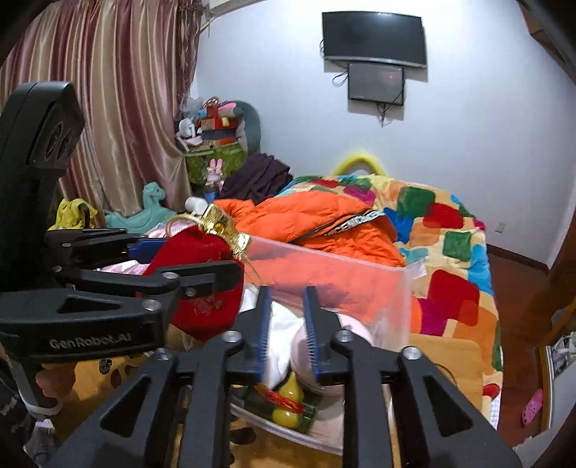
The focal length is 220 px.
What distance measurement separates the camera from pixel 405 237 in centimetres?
66.0

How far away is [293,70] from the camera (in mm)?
1365

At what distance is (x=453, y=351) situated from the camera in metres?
0.173

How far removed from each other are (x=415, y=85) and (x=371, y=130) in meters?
0.503

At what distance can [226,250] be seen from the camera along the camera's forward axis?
156 mm

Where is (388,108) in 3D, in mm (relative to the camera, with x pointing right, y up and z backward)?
(734, 914, -1234)

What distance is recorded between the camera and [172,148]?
162.1 centimetres

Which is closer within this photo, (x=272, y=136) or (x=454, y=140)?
(x=454, y=140)

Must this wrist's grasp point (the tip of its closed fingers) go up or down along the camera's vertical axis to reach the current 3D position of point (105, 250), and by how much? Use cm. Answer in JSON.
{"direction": "up", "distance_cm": 2.9}

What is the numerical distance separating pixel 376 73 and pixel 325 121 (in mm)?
556

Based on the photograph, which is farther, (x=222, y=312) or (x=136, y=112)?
(x=136, y=112)

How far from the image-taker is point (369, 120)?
1.349 meters

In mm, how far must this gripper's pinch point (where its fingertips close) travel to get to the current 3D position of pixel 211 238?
68

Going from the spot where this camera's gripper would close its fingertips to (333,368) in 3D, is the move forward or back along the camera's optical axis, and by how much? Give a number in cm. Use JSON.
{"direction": "back", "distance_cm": 6.0}

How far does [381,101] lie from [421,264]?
1338 mm

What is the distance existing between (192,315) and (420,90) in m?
1.718

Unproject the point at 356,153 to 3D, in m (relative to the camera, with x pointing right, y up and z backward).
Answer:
(0.555, 0.646, -1.534)

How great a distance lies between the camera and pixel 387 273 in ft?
0.617

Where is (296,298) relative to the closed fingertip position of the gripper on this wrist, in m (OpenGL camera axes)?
(0.014, -0.033, -0.127)

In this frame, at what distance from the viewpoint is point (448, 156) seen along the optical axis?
3.899 ft

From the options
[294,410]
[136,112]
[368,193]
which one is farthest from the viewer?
[136,112]

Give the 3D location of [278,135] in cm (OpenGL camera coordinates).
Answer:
(-4.0, 86.8, -172.3)

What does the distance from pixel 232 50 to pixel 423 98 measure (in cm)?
163.0

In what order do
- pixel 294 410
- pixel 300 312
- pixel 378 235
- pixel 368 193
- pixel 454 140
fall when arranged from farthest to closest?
pixel 454 140, pixel 368 193, pixel 378 235, pixel 300 312, pixel 294 410

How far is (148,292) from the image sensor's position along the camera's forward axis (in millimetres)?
79

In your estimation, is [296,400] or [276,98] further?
[276,98]

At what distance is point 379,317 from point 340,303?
0.150 feet
